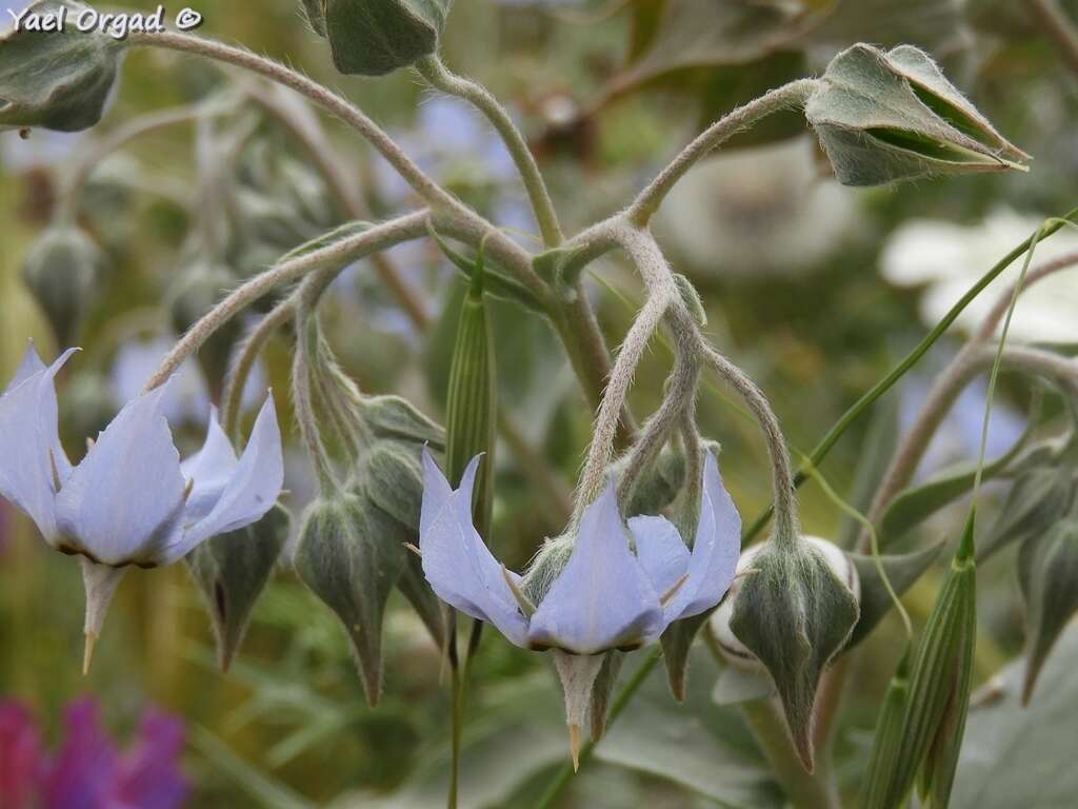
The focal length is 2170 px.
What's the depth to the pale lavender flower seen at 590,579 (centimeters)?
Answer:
14.0
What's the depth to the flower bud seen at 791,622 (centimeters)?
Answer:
15.7
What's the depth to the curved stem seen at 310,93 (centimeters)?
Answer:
16.5
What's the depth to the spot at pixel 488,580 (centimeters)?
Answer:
14.3
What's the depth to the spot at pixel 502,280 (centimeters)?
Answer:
16.8
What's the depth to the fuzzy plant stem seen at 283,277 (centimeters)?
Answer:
16.0
